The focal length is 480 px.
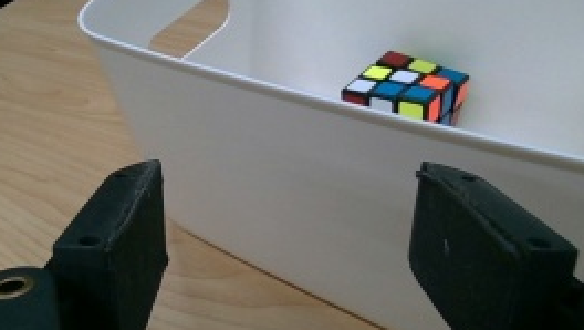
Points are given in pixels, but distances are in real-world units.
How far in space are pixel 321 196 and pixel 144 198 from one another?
117 mm

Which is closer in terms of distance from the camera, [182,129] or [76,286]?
[76,286]

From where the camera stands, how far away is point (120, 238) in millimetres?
72

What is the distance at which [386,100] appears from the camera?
293 millimetres

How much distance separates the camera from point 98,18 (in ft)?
0.777

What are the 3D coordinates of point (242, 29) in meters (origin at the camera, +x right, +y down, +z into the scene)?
(-0.036, -0.097, 0.349)

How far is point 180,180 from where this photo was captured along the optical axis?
0.258 meters

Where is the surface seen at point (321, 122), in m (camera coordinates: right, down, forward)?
(0.010, -0.014, 0.165)

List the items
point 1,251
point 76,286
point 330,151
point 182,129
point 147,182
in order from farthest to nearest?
point 1,251, point 182,129, point 330,151, point 147,182, point 76,286

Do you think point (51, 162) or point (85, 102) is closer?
point (51, 162)

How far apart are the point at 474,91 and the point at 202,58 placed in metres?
0.178

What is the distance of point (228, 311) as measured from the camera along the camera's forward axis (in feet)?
0.883

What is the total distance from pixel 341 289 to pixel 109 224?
182mm

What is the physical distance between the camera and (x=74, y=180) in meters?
0.361

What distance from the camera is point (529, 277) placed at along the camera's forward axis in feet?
0.237

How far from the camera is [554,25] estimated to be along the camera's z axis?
10.91 inches

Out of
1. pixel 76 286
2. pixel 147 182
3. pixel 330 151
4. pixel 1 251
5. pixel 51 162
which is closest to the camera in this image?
pixel 76 286

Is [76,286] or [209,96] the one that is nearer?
[76,286]

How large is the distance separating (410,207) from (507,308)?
10.1 centimetres

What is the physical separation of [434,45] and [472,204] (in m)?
0.256

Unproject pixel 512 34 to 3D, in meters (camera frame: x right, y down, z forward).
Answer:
(0.126, -0.075, 0.291)

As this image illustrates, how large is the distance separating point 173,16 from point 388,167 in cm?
18.4

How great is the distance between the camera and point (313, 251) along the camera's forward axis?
9.04 inches
